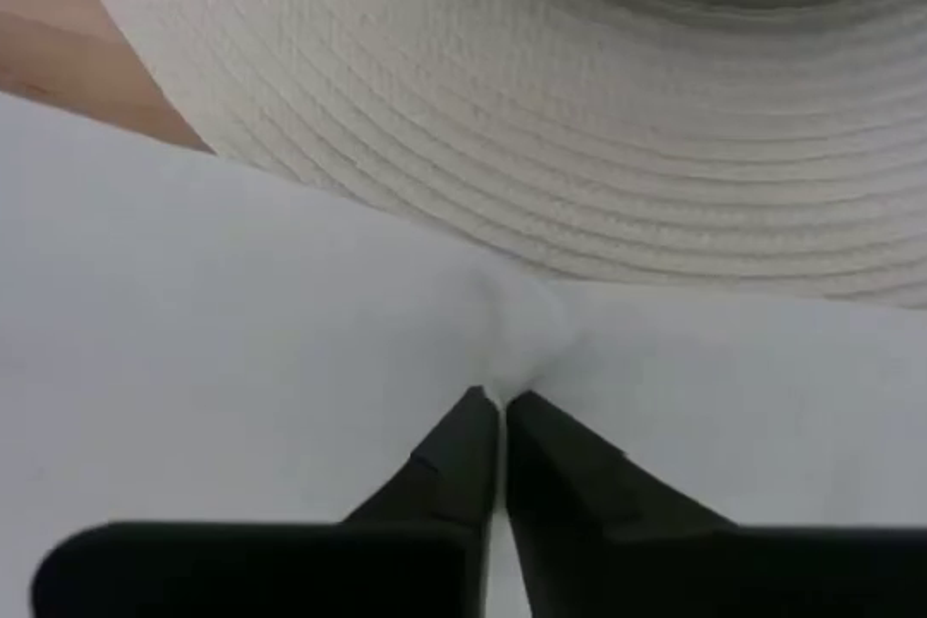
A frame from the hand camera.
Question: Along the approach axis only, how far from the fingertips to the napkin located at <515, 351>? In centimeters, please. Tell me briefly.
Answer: Looks like 3.7 centimetres.

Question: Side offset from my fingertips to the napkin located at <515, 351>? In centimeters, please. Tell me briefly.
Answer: Something like 0.9 centimetres to the right.

